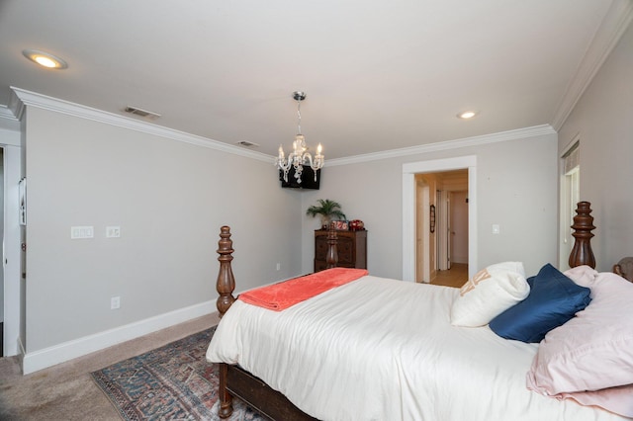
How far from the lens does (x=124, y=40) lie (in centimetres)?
164

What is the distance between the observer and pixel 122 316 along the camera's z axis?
292 cm

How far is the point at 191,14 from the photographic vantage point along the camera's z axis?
1438mm

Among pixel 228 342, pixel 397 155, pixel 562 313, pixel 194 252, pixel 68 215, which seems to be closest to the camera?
pixel 562 313

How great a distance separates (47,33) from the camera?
5.17ft

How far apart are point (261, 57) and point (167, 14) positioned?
1.88 ft

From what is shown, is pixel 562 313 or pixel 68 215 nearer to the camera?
pixel 562 313

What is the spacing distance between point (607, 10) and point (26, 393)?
4540mm

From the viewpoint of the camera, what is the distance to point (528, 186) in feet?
11.2

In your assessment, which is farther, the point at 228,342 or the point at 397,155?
the point at 397,155

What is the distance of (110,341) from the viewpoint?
2.80m

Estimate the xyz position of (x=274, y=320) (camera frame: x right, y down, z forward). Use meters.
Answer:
(-0.25, 0.66, 1.60)

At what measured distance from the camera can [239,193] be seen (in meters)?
4.19

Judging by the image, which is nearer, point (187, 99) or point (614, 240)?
point (614, 240)

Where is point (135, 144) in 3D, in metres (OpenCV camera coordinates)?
(-2.07, -0.75, 3.04)

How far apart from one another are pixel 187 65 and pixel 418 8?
1548 millimetres

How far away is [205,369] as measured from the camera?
2.32 m

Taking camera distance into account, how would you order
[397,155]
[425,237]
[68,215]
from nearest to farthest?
1. [68,215]
2. [397,155]
3. [425,237]

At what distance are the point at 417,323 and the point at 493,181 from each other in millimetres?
3004

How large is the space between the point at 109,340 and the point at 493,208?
484 centimetres

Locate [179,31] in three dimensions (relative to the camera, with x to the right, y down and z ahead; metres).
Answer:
(-0.80, -1.05, 1.56)

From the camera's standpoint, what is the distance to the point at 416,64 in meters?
1.90

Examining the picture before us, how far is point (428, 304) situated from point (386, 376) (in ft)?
2.54
